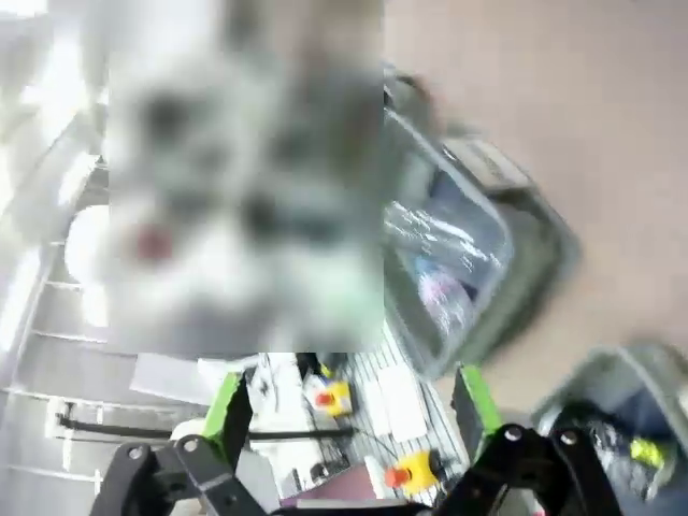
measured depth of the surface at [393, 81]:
59.1cm
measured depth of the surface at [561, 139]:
37.2cm
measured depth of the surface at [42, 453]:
186.0cm
